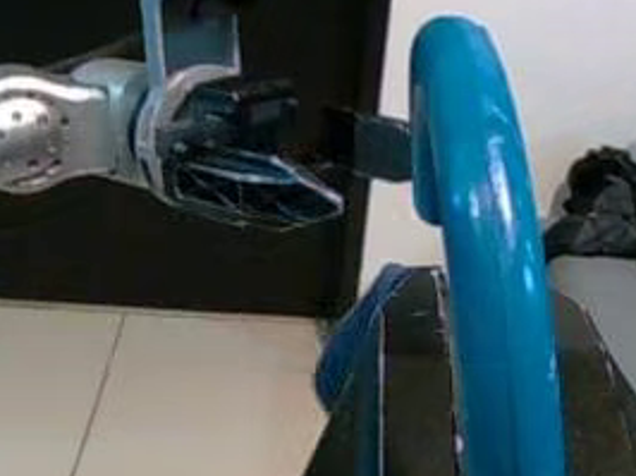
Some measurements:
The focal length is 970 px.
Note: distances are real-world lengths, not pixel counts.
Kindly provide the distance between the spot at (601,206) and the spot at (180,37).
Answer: About 100.5 centimetres, straight-line.
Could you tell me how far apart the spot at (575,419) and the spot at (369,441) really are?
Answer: 1.7 centimetres
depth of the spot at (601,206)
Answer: About 132.3 centimetres from the camera.
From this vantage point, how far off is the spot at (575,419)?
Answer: Looks like 7.7 centimetres.
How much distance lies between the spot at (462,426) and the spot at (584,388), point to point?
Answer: Estimated: 2.1 centimetres.
